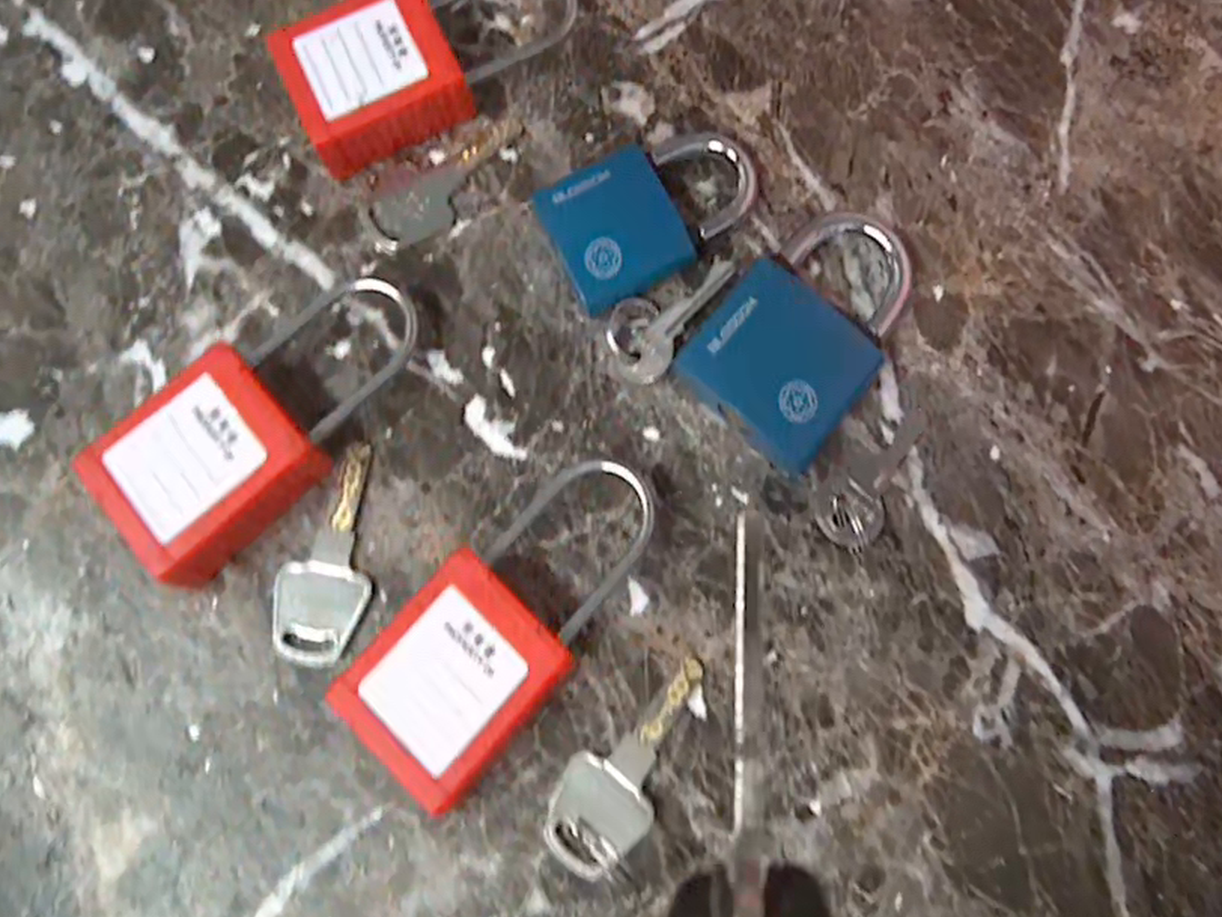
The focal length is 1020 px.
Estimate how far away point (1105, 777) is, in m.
0.259
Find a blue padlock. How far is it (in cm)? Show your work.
Location: (611, 213)
Opposite edges: (623, 149), (685, 268)
Size in pixels = √((685 - 623)² + (268 - 149)²) = 134 px
True size ≈ 3.7 cm
Depth = focal length × true size / size in pixels = 1020 × 3.7 / 134 = 28.2 cm
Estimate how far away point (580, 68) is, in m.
0.313
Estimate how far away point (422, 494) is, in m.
0.272
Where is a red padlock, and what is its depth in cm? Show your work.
Location: (461, 670)
Opposite edges: (446, 562), (568, 675)
Size in pixels = √((568 - 446)² + (675 - 562)²) = 166 px
True size ≈ 3.9 cm
Depth = focal length × true size / size in pixels = 1020 × 3.9 / 166 = 24.0 cm
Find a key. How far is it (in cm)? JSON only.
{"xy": [601, 815], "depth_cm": 24.8}
